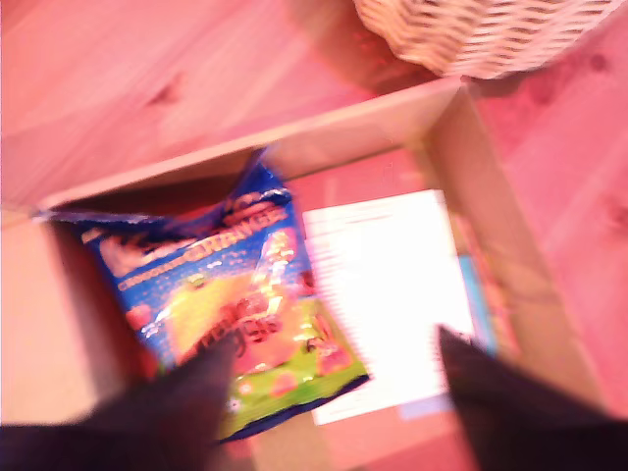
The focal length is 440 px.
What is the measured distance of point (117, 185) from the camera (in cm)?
19.8

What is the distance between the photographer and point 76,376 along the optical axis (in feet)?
0.590

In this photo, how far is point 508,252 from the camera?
9.32 inches

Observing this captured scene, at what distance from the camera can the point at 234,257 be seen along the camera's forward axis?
20.7cm

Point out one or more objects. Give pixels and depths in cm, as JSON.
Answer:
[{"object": "white printed sheet", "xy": [388, 295], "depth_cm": 25.0}]

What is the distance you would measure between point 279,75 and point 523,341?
21.1 cm

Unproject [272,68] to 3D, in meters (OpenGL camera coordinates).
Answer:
(-0.030, 0.107, -0.275)

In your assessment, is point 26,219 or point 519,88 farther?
point 519,88

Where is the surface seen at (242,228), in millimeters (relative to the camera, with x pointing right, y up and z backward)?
(-37, 6, -210)

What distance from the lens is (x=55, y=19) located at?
275 mm

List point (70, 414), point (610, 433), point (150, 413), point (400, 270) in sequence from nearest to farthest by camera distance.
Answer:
point (610, 433) < point (150, 413) < point (70, 414) < point (400, 270)

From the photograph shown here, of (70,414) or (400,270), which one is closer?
(70,414)

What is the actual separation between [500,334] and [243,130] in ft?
0.624

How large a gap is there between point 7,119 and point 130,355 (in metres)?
0.163

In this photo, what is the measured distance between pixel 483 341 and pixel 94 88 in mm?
271

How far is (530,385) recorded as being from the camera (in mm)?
92

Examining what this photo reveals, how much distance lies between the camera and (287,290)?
21.3 centimetres

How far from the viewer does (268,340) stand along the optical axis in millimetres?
210
